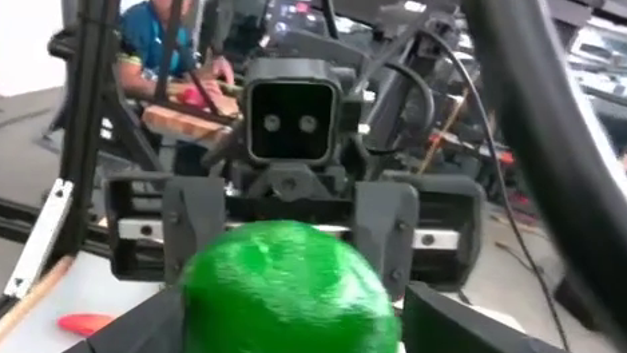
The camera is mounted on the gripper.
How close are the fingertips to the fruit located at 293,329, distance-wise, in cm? 1.1 cm
